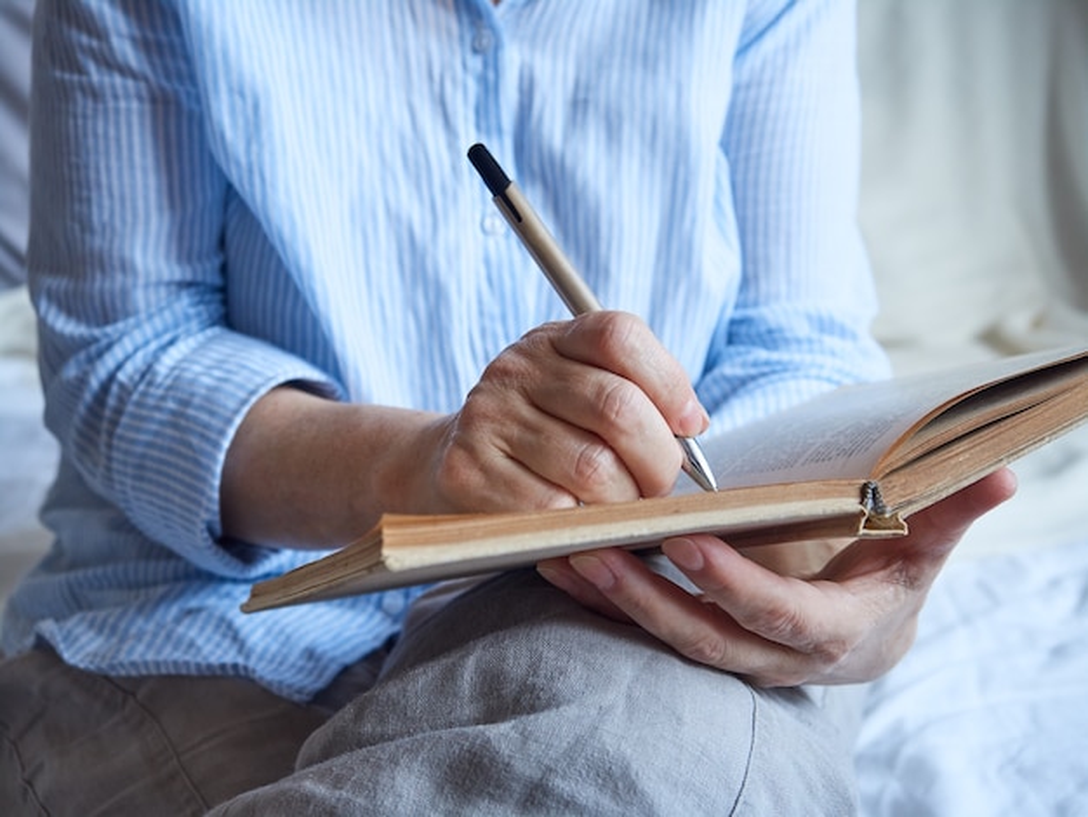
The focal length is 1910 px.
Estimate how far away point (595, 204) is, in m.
0.742
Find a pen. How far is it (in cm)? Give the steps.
Pixel: (563, 277)
Edge pixels: (473, 145), (716, 489)
Size in the image = √((716 − 473)² + (489 − 145)²) = 421 px
Real size ≈ 13.3 cm
Distance = focal length × real size ÷ size in the image = 1910 × 13.3 ÷ 421 = 60.3 cm
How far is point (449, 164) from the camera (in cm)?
71.4
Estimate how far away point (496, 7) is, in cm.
72.5
